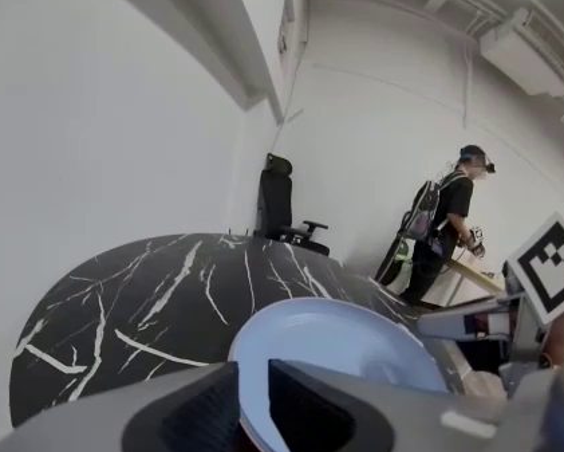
**Question:** Report the point-to-point distance between the spot at pixel 231,228 and the plate located at 340,346. (Unit: cm) Leave out the unit.
**Answer:** 118.8

**Question:** Next, the distance between the spot at pixel 166,95 and the spot at pixel 283,251. (Unit: cm) Leave out the unit.
**Answer:** 58.5

**Question:** how far between the spot at pixel 373,107 and the spot at pixel 164,306
(Unit: cm) Leave out the unit.
**Answer:** 219.4

**Question:** Could you work out the distance between the spot at pixel 106,235 and the spot at pixel 248,331? (Unit: cm) Leave out the unit.
**Answer:** 41.6

**Question:** Judge whether the plate located at 340,346 lies more than 13 cm away from the camera.
**Answer:** Yes.

